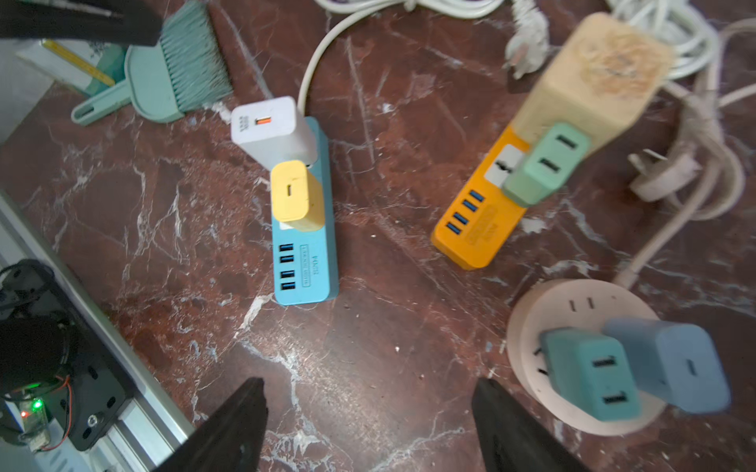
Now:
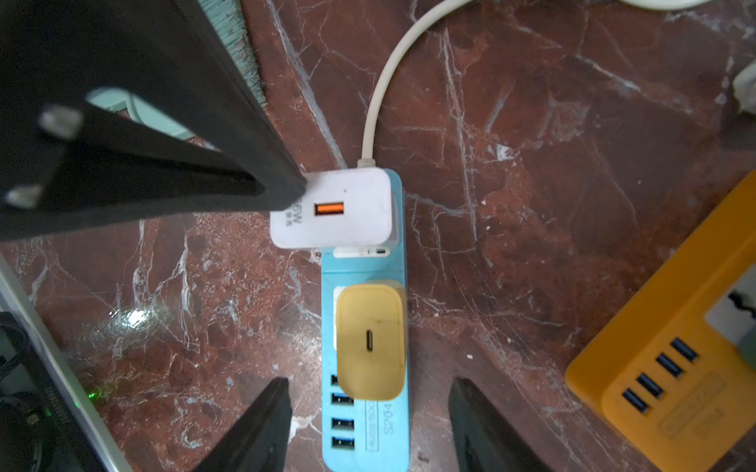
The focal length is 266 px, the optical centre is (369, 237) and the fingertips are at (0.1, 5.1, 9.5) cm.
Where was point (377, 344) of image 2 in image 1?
[293, 191]
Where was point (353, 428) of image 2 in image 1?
[294, 275]
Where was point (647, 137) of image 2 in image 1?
[468, 91]
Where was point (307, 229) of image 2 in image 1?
[251, 132]
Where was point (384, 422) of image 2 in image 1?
[313, 267]
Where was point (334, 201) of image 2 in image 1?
[266, 117]
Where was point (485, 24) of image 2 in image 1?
[372, 32]
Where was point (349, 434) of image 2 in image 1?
[292, 279]
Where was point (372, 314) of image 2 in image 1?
[290, 175]
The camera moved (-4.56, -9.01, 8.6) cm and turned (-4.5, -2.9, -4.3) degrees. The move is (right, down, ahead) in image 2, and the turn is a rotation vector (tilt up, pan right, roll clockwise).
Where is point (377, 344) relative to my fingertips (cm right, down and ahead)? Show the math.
Match in image 1: (293, 191)
Lens distortion: small
Without the rotation = (293, 191) rotated by (4.5, 2.9, 4.3) degrees = (311, 165)
Disparity in y = 165 − 344 = -179 px
Pixels from centre = 165 − 237 = -72 px
Depth = (focal length × move down − pixels from centre × move ahead) / disparity = (266 × (-9.01) − (-72) × 8.6) / (-179) = (-2396.66 − (-619.2)) / (-179) = -1777.46 / (-179) = 9.9 cm
Right of the camera ≈ 0.3 cm
Down from the camera ≈ 3.7 cm
From the fingertips = (right, down, depth) − fingertips = (0.3, 3.7, 9.9) − (0.1, 5.1, 9.5) = (0.2, -1.4, 0.4) cm
Between the fingers? maybe
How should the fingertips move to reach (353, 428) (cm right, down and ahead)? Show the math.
Match in image 1: (294, 275)
Lens distortion: small
Without the rotation = (294, 275) rotated by (4.5, 2.9, 4.3) degrees = (307, 248)
Disparity in y = 248 − 428 = -180 px
Pixels from centre = 248 − 237 = 11 px
Depth = (focal length × move down − pixels from centre × move ahead) / disparity = (266 × (-9.01) − 11 × 8.6) / (-180) = (-2396.66 − 94.6) / (-180) = -2491.26 / (-180) = 13.8 cm
Right of the camera ≈ -0.8 cm
Down from the camera ≈ 9.2 cm
From the fingertips = (right, down, depth) − fingertips = (-0.8, 9.2, 13.8) − (0.1, 5.1, 9.5) = (-0.9, 4.1, 4.3) cm
Between the fingers? no
